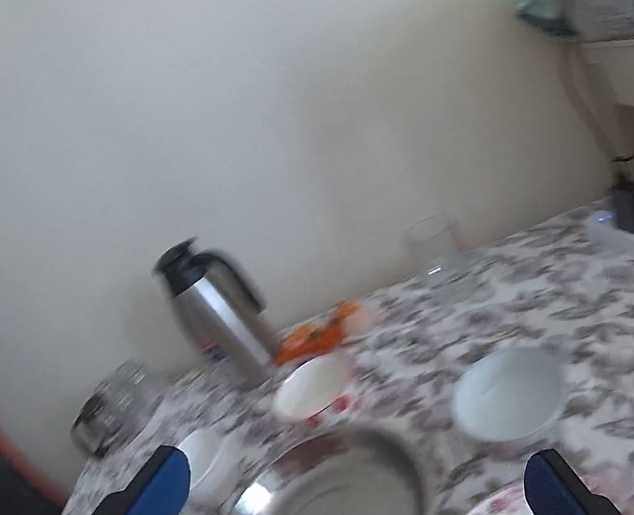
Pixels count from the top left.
Tell me which of pixel (x=354, y=192) and pixel (x=72, y=340) is more distant from the lens.
pixel (x=72, y=340)

what depth is pixel (x=416, y=454) at
Give it in metres. No need to be exact.
~0.31 m

Not the pixel distance, the real one: how far is pixel (x=354, y=192) from pixel (x=72, y=340) (metres)? No need to be exact.
~0.82 m

Find which of pixel (x=458, y=341) and pixel (x=73, y=42) lies farther from the camera.
pixel (x=73, y=42)

